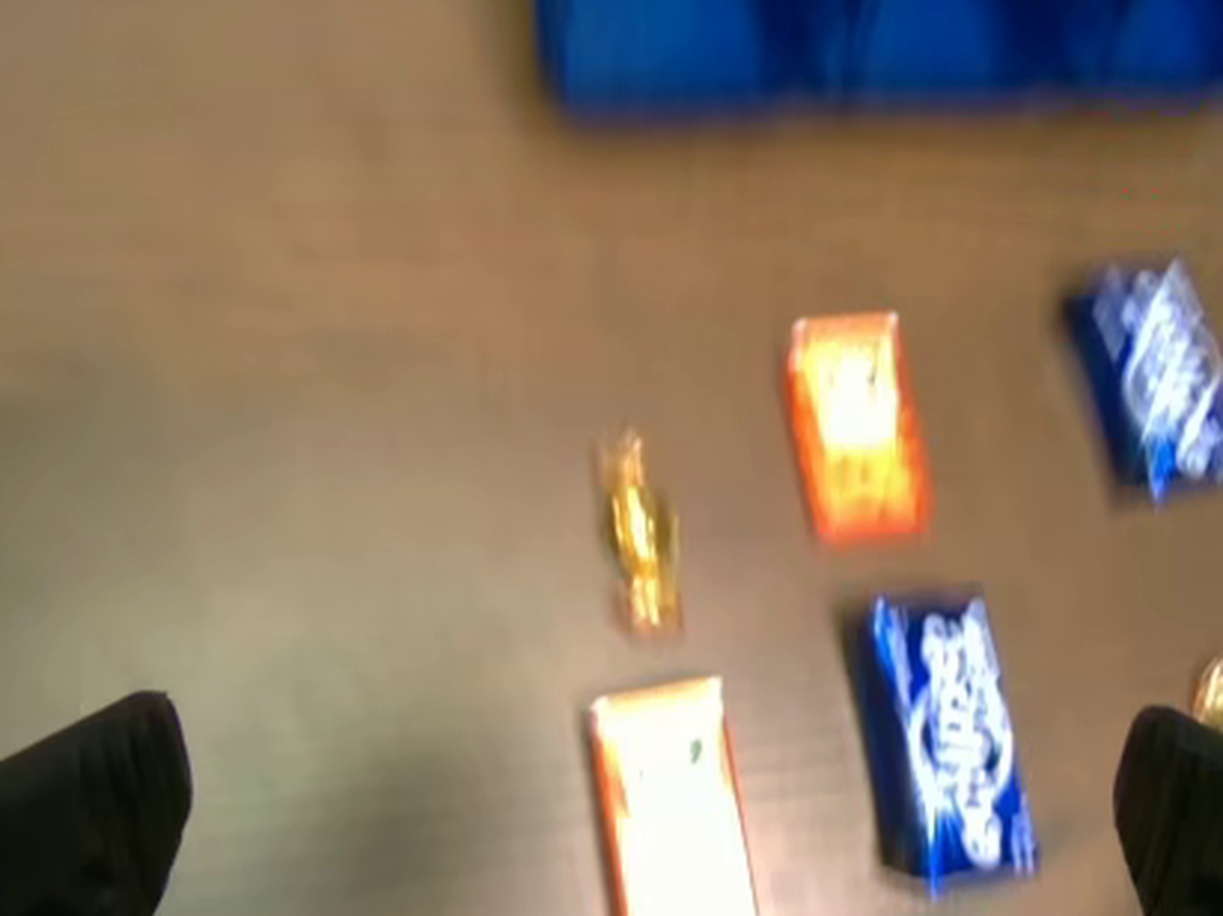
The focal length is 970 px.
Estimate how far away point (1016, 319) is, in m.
0.366
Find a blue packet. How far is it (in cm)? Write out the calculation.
Position in the image: (938, 733)
Edge pixels: (912, 602), (964, 876)
Span in the image = √((964 − 912)² + (876 − 602)²) = 279 px
Actual span ≈ 7.8 cm
Depth = focal length × actual span ÷ span in the image = 970 × 7.8 ÷ 279 = 27.1 cm
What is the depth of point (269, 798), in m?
0.259
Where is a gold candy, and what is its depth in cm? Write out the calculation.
Position in the image: (641, 515)
Edge pixels: (627, 432), (659, 632)
Span in the image = √((659 − 627)² + (632 − 432)²) = 203 px
Actual span ≈ 6.5 cm
Depth = focal length × actual span ÷ span in the image = 970 × 6.5 ÷ 203 = 31.1 cm
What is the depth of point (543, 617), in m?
0.291
